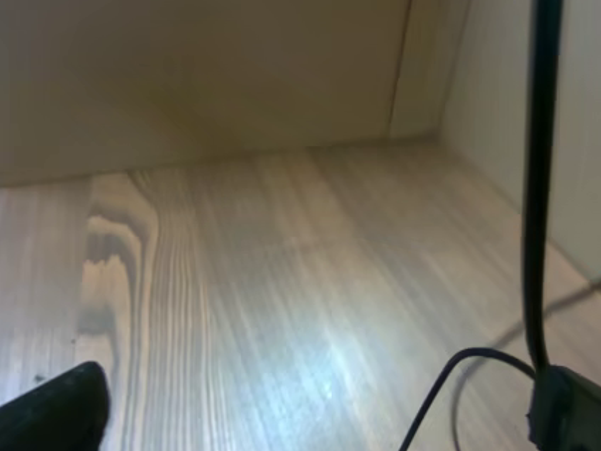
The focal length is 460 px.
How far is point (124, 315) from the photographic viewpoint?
0.56 metres

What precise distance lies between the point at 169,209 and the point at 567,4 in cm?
62.6

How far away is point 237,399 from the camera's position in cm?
48.2

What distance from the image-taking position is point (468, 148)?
831mm

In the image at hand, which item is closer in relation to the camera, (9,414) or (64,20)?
(9,414)

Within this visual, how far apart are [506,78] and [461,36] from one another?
0.447 ft

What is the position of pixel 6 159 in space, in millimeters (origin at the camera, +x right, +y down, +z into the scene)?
(-455, -103, 734)

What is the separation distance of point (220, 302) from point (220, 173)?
287mm

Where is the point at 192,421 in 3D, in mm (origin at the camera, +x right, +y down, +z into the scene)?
(-107, 195, 464)

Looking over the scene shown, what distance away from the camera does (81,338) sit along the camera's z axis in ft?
1.77

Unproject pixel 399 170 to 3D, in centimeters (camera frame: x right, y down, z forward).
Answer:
(17.7, -9.8, 81.2)

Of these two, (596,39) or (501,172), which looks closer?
(596,39)

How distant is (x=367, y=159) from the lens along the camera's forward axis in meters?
0.84

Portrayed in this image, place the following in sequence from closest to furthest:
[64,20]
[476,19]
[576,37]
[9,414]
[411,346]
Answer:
[9,414] → [411,346] → [576,37] → [64,20] → [476,19]

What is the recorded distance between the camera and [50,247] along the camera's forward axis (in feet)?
2.14

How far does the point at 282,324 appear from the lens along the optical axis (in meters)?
0.56

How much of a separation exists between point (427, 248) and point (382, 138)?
0.31 m

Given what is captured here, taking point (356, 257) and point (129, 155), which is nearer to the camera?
point (356, 257)

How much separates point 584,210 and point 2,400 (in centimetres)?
73.3

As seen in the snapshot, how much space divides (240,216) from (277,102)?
219 mm

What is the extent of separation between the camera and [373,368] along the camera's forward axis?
0.51 metres

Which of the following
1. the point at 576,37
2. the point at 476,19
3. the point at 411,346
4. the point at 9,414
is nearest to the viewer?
the point at 9,414

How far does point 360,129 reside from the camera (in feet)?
2.86
